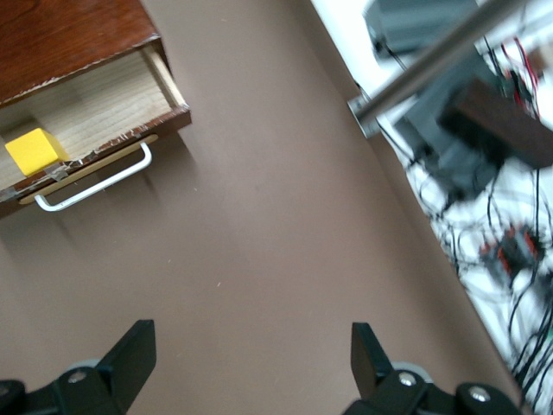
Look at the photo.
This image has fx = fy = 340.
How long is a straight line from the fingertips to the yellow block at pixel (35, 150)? I'd put it at 441 mm.
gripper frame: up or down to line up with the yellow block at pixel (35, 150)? Move the gripper up.
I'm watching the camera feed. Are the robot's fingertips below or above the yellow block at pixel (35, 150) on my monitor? The robot's fingertips appear below the yellow block at pixel (35, 150) in the photo.
